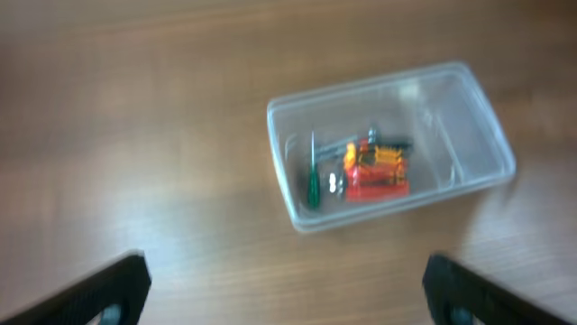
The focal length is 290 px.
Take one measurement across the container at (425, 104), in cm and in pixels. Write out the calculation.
Actual size ≈ 31.9 cm
Opposite edges: (276, 169), (495, 117)
Size in pixels = sqrt((495 - 276)^2 + (169 - 117)^2) = 225 px
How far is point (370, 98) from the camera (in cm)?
46.6
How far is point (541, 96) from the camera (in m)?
0.537
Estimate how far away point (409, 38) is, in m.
0.581
